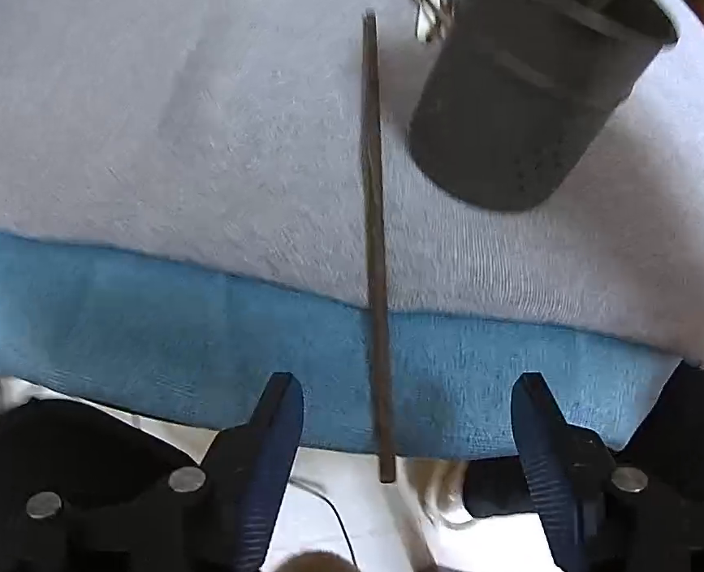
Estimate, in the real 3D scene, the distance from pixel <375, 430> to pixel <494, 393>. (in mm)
About 44 mm, straight-line.
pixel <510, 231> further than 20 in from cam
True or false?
False.
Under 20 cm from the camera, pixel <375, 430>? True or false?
True.
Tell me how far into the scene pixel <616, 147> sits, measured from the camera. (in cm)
The camera is 24.6 cm from pixel <616, 147>.
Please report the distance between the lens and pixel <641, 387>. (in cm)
It's roughly 17.9 cm from the lens.
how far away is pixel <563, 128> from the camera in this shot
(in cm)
I'd say 14.7 cm.
